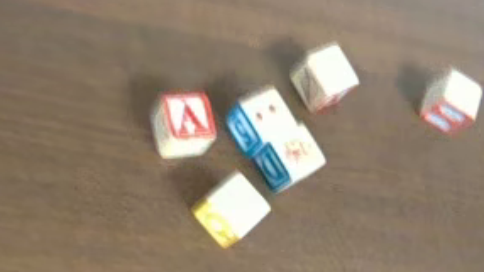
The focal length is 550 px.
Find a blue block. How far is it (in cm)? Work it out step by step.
Location: (276, 176)
Endpoints: (261, 149), (284, 188)
Apparent size = √((284 − 261)² + (188 − 149)²) = 45 px
Real size ≈ 3.1 cm
Depth = focal length × real size ÷ apparent size = 550 × 3.1 ÷ 45 = 37.9 cm
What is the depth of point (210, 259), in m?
0.359
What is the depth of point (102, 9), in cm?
39.2
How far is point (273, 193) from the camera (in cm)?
38.6
